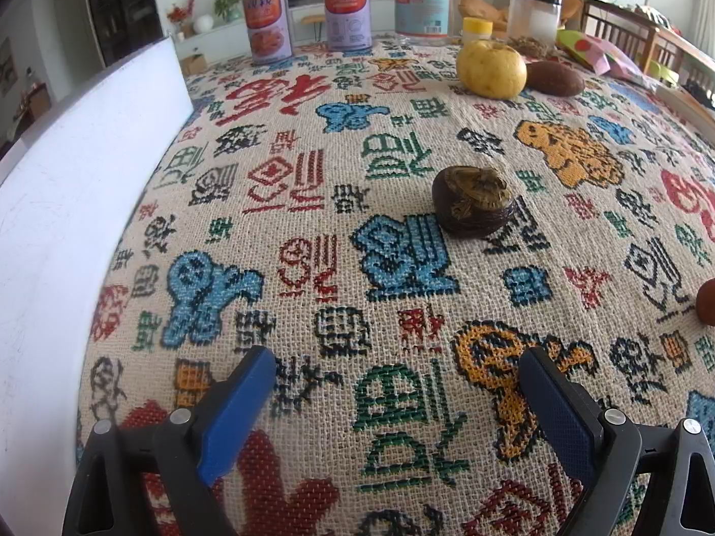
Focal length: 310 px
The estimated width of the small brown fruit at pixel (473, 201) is 3.8 cm.
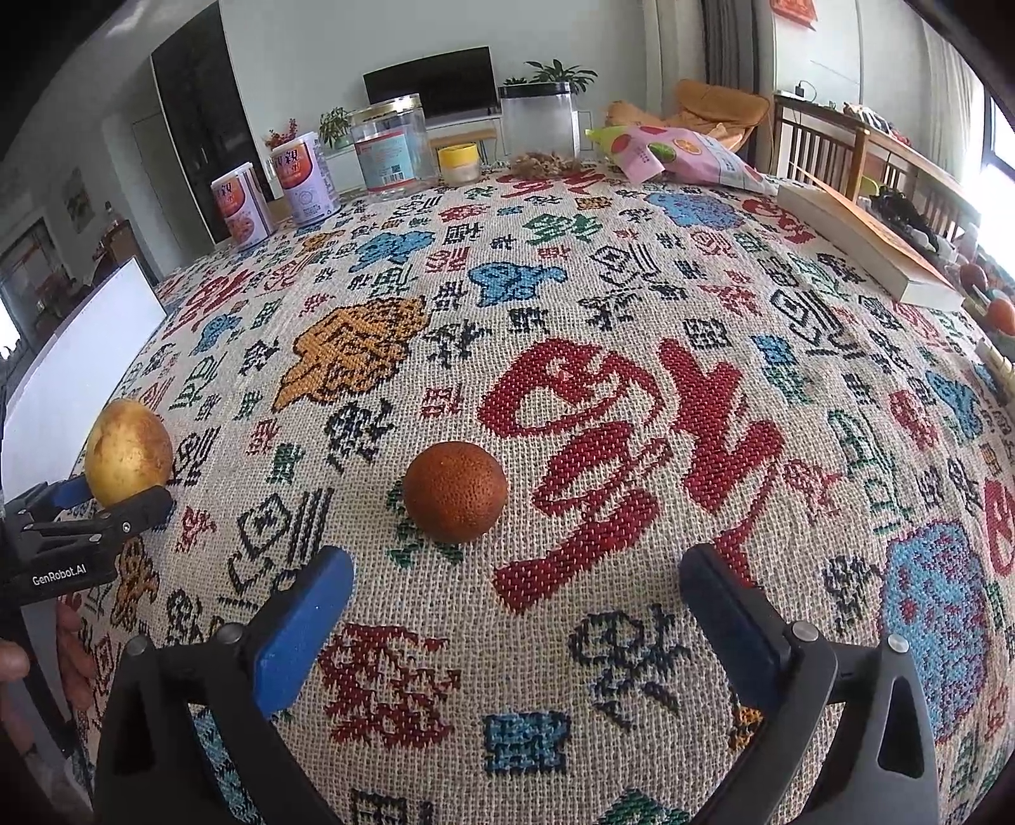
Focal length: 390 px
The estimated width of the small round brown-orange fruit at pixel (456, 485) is 3.1 cm.
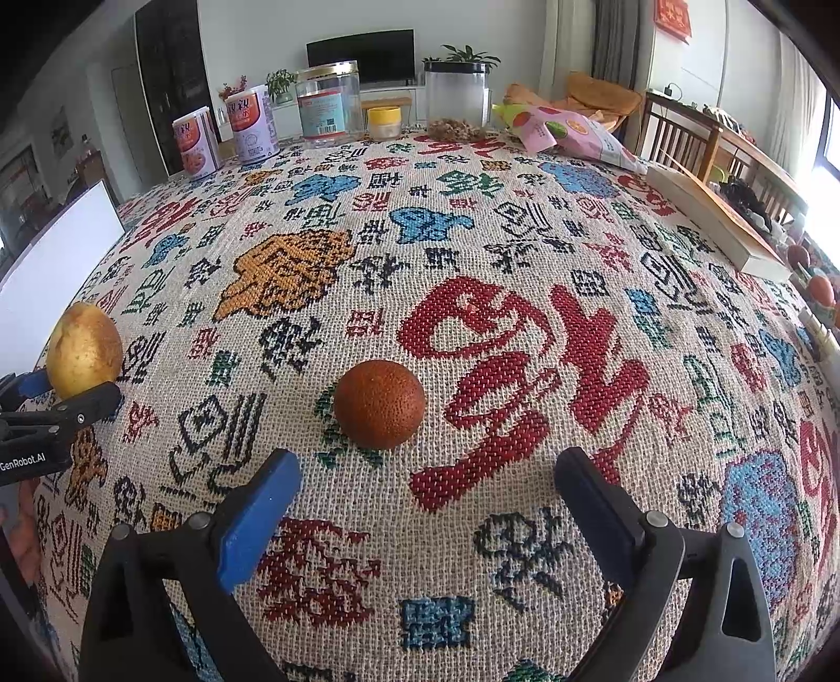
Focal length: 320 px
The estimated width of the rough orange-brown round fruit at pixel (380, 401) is 3.2 cm.
